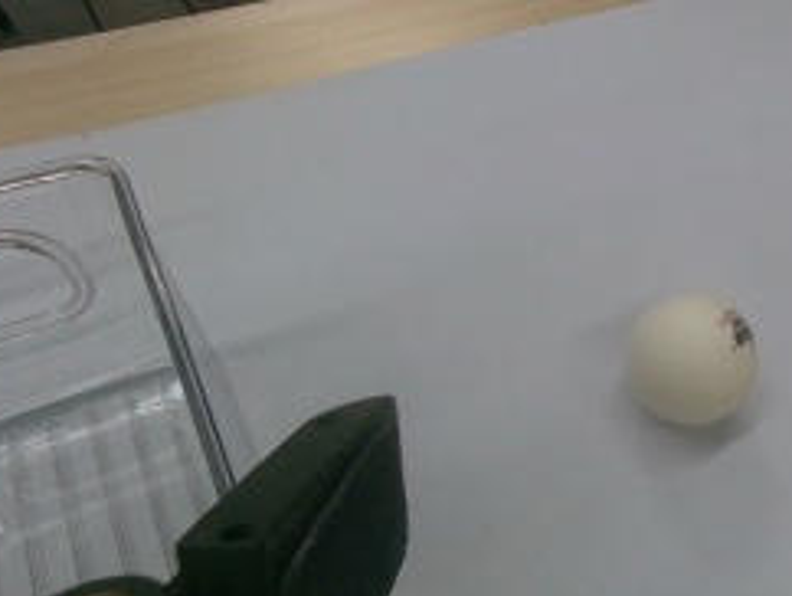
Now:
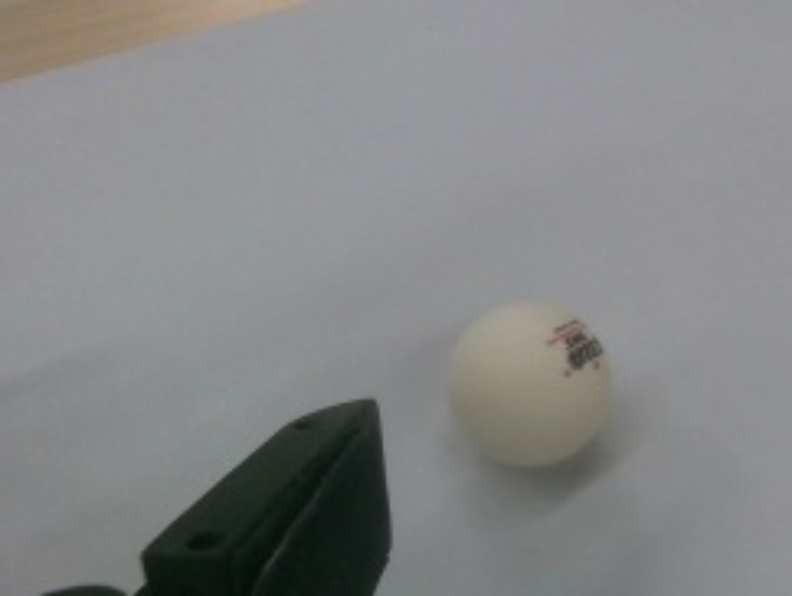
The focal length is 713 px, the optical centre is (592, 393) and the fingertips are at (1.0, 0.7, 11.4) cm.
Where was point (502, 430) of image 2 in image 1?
[668, 393]
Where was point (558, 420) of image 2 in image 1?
[718, 387]
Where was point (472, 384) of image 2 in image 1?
[648, 354]
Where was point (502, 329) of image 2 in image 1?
[680, 310]
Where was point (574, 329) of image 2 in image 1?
[735, 315]
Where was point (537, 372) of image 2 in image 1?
[709, 345]
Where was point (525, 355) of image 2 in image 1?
[700, 331]
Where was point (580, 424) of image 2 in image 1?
[734, 391]
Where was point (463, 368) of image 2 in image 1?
[641, 341]
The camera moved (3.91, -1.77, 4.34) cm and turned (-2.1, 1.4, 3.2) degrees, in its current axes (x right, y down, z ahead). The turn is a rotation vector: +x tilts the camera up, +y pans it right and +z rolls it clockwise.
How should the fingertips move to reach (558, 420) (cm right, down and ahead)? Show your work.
In image 1: (718, 387)
Lens distortion: small
Without the rotation = (718, 387) rotated by (2.1, -1.4, -3.2) degrees = (699, 354)
Shift in x = 699 − 558 = 141 px
Pixels from centre = 699 − 592 = 107 px
Depth = (focal length × move right − pixels from centre × move ahead) ÷ shift = (713 × 3.91 − 107 × 4.34) ÷ 141 = (2787.83 − 464.38) ÷ 141 = 2323.45 ÷ 141 = 16.5 cm
Right of the camera = (x − centre x) × depth ÷ focal length = (558 − 592) × 16.5 ÷ 713 = -0.8 cm
Down from the camera = (y − centre y) × depth ÷ focal length = (420 − 393) × 16.5 ÷ 713 = 0.6 cm
Offset = (right, down, depth) − fingertips = (-0.8, 0.6, 16.5) − (1.0, 0.7, 11.4) = (-1.8, -0.1, 5.1) cm
Between the fingers? no
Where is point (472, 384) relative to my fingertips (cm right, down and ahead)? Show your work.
In image 1: (648, 354)
Lens distortion: small
Without the rotation = (648, 354) rotated by (2.1, -1.4, -3.2) degrees = (628, 325)
Shift in x = 628 − 472 = 156 px
Pixels from centre = 628 − 592 = 36 px
Depth = (focal length × move right − pixels from centre × move ahead) ÷ shift = (713 × 3.91 − 36 × 4.34) ÷ 156 = (2787.83 − 156.24) ÷ 156 = 2631.59 ÷ 156 = 16.9 cm
Right of the camera = (x − centre x) × depth ÷ focal length = (472 − 592) × 16.9 ÷ 713 = -2.8 cm
Down from the camera = (y − centre y) × depth ÷ focal length = (384 − 393) × 16.9 ÷ 713 = -0.2 cm
Offset = (right, down, depth) − fingertips = (-2.8, -0.2, 16.9) − (1.0, 0.7, 11.4) = (-3.8, -0.9, 5.5) cm
Between the fingers? no
